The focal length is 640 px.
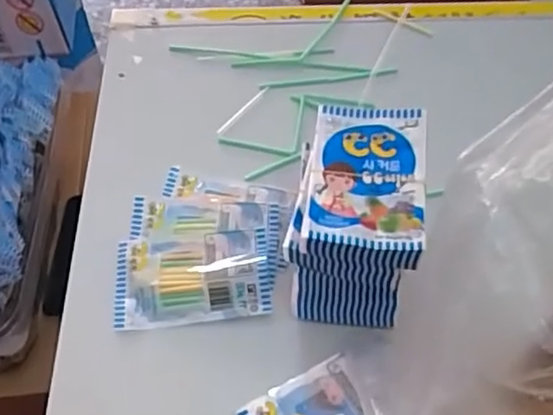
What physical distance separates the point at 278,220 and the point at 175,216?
7.4 cm

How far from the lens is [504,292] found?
23.3 centimetres

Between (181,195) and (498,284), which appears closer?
(498,284)

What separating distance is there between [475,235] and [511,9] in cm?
45.0

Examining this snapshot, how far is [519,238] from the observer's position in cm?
23.0

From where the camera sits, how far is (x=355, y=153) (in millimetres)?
395

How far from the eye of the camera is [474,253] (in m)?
0.242

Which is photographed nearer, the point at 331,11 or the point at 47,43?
the point at 331,11

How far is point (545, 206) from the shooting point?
8.81 inches

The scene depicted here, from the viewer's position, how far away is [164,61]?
57.9cm

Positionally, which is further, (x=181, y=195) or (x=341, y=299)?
(x=181, y=195)

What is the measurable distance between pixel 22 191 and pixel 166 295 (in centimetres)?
23.1

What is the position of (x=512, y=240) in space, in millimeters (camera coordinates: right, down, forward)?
(87, 12, 232)

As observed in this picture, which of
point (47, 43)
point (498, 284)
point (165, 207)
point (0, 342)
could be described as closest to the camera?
point (498, 284)

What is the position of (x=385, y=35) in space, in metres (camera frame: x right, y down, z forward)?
(0.100, -0.157, 0.579)

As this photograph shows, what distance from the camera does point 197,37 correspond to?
601mm

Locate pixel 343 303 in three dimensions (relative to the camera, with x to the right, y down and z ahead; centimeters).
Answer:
(4.3, 6.2, 41.2)

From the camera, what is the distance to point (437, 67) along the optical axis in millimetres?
592

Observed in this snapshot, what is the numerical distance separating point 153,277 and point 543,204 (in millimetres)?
279

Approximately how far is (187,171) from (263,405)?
0.195 meters

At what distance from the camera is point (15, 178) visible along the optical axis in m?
0.577

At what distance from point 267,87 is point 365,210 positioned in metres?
0.218

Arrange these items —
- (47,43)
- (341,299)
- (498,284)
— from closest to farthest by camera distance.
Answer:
(498,284)
(341,299)
(47,43)
